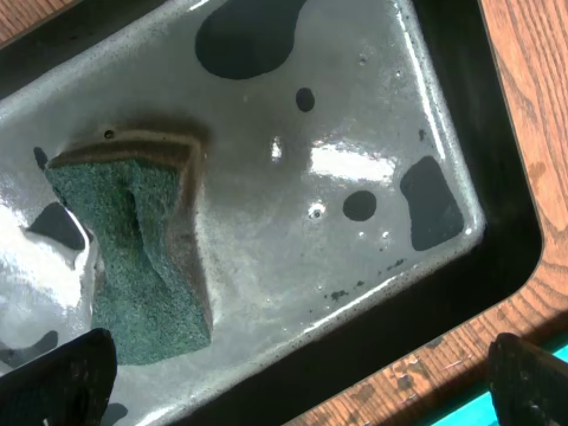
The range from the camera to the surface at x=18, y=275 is seven inches.
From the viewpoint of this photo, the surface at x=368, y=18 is six inches away.
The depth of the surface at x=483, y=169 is seven inches.
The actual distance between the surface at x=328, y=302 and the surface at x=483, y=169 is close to four inches.
